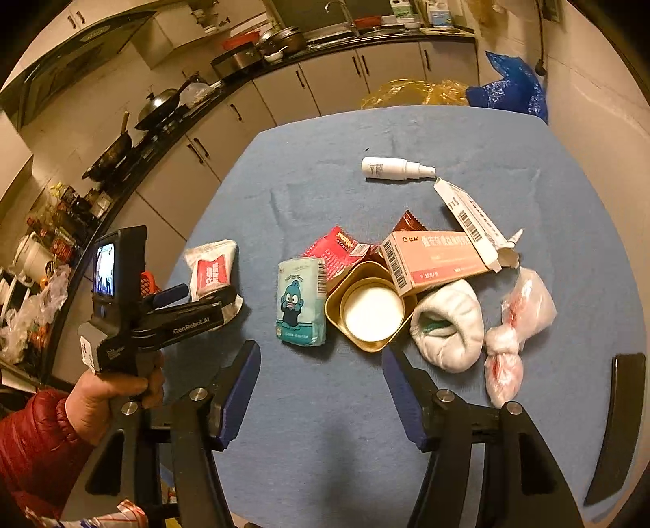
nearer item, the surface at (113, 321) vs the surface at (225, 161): The surface at (113, 321).
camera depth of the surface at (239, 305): 27.0 centimetres.
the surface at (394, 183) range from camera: 30.6 centimetres.
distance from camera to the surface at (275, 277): 28.9 centimetres.
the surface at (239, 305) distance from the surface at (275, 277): 5.4 centimetres.
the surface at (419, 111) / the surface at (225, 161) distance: 112.4 centimetres.
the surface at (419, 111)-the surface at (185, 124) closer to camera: The surface at (419, 111).
